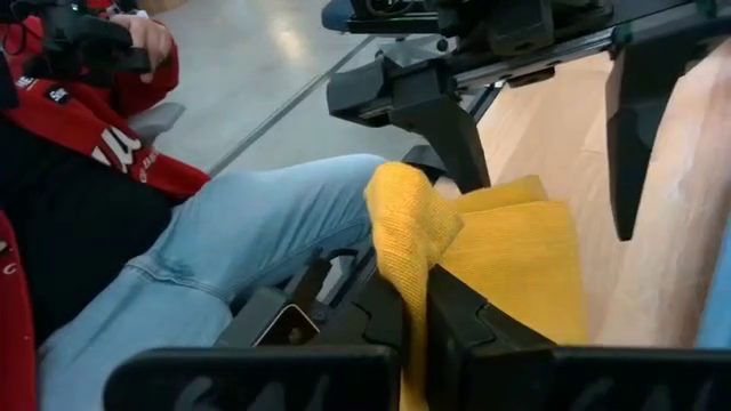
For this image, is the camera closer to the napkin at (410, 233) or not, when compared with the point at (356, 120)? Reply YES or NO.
YES
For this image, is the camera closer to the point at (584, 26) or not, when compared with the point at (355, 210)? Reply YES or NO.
YES
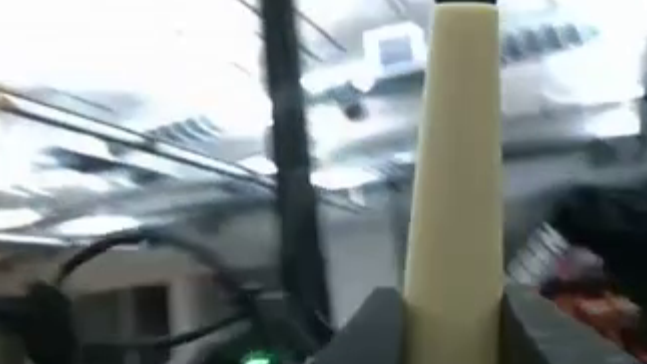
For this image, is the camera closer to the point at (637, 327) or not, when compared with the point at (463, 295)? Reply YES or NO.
NO
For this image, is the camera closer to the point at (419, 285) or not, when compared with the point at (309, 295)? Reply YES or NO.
YES
